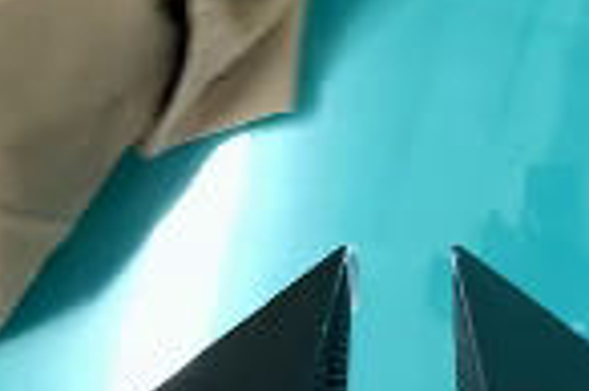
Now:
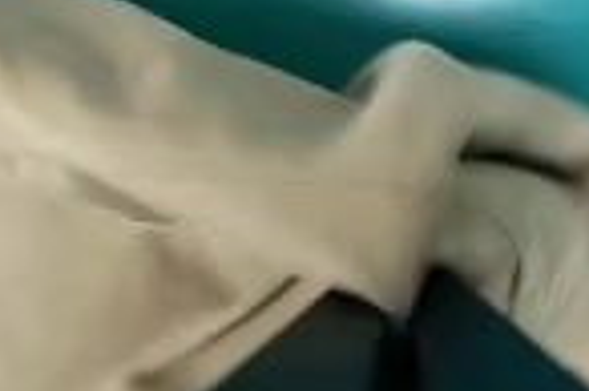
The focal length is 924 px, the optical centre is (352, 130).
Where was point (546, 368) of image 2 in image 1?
on the gripper
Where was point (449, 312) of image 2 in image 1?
on the gripper
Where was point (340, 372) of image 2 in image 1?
on the gripper
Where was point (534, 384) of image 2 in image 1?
on the gripper
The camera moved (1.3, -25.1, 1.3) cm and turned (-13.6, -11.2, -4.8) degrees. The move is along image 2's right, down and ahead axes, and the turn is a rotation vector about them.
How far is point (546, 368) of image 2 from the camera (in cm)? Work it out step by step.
In image 1: it moves with the camera, so can't triangulate
Depth by eye ≈ 11.5 cm
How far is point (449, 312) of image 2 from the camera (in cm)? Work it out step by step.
In image 1: it moves with the camera, so can't triangulate
Depth by eye ≈ 13.5 cm
